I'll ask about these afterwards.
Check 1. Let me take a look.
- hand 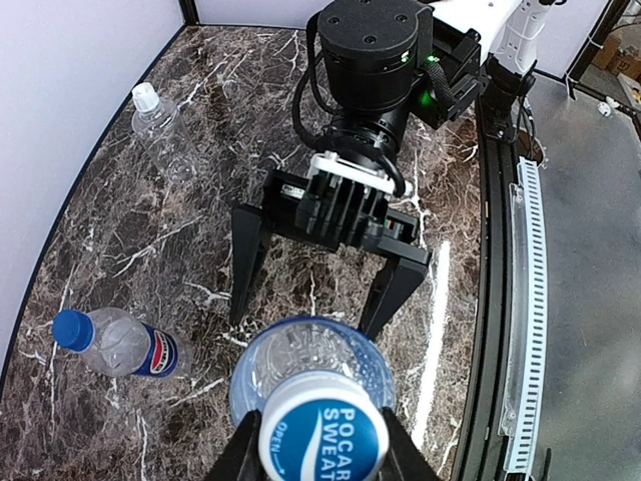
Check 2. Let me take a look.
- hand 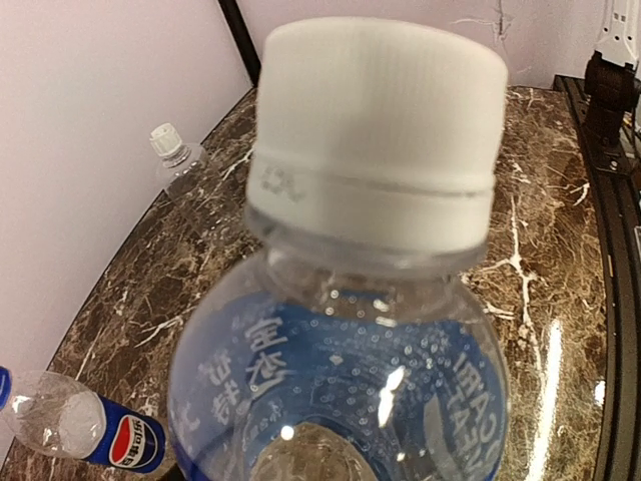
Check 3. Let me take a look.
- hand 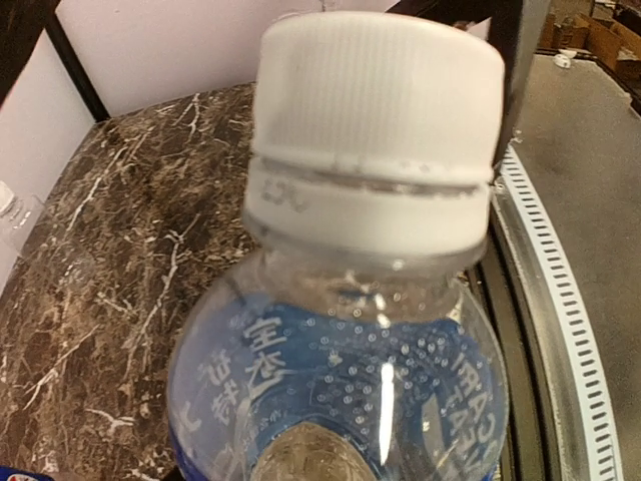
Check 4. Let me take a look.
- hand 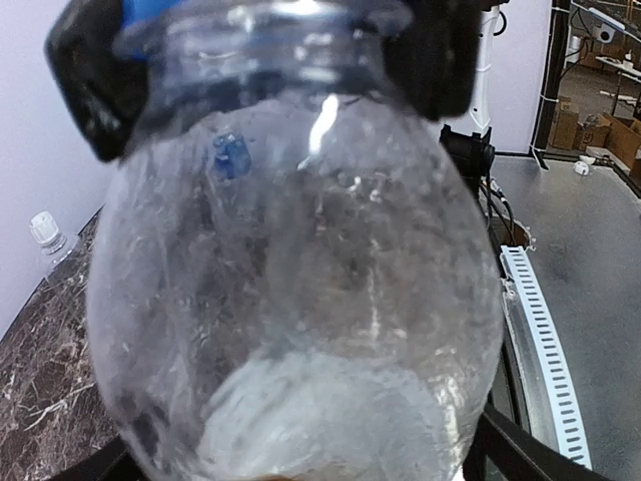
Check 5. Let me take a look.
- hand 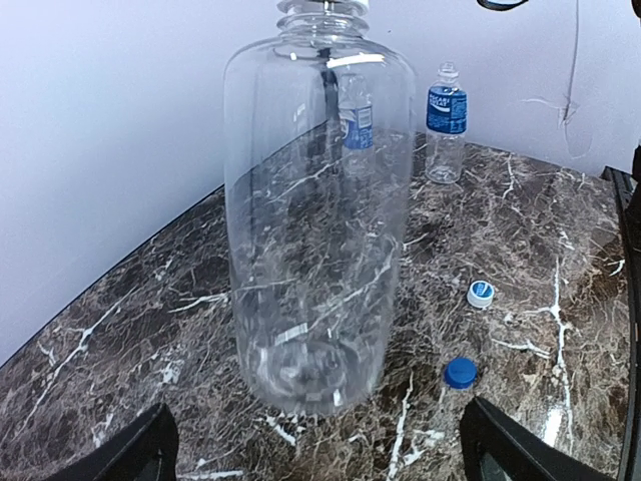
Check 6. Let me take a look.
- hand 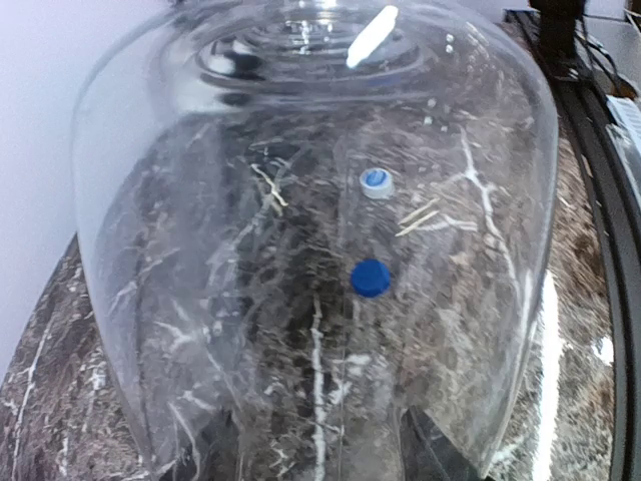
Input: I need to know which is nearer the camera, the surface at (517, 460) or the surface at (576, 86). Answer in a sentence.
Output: The surface at (517, 460) is closer.
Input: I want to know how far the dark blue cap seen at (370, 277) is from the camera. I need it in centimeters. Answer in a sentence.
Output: The dark blue cap seen at (370, 277) sits about 27.2 centimeters away.
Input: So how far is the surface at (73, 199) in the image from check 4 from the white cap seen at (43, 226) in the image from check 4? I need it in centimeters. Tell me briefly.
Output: approx 38.2 centimeters
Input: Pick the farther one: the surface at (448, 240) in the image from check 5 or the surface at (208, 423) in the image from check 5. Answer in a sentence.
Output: The surface at (448, 240) in the image from check 5 is the farther one.
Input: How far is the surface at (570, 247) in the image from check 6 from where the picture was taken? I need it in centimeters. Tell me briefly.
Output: Depth: 22.8 centimeters.
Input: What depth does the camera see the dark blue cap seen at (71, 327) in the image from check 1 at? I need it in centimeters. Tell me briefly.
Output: About 20.3 centimeters from the camera.
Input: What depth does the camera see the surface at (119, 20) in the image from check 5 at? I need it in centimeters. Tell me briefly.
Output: Somewhere near 39.8 centimeters.
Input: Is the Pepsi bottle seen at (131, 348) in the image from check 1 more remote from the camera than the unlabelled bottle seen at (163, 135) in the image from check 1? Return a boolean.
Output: False
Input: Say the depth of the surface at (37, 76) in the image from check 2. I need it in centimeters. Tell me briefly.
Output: Somewhere near 36.9 centimeters.
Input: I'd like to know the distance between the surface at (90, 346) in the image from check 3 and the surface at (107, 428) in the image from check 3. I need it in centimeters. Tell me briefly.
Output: About 10.7 centimeters, straight-line.
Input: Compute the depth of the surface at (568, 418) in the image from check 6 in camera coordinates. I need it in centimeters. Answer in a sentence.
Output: I'd say 16.2 centimeters.
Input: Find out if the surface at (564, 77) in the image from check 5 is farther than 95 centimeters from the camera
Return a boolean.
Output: False
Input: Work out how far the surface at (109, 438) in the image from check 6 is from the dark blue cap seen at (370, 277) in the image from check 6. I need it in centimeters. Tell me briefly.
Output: Around 29.2 centimeters.
